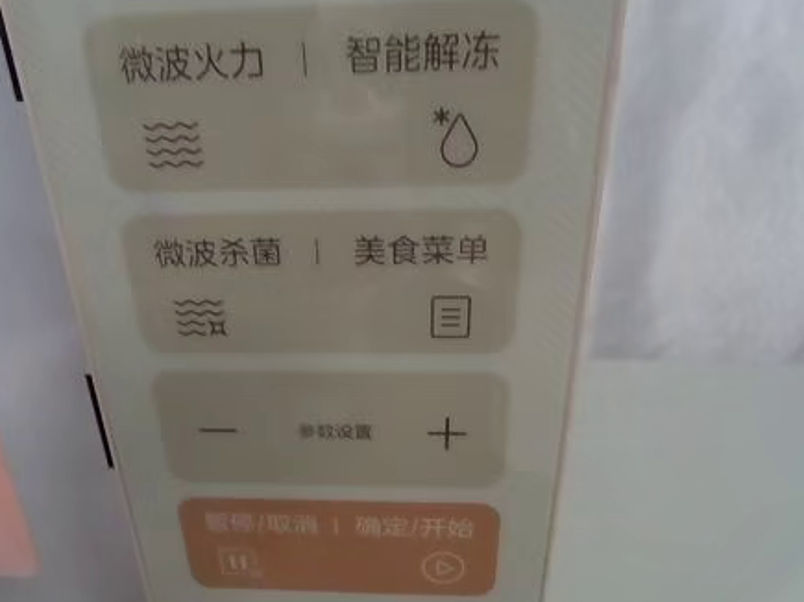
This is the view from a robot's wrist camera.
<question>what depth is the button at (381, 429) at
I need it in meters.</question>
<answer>0.120 m</answer>
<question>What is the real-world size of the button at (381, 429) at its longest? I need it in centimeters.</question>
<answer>5.7 cm</answer>
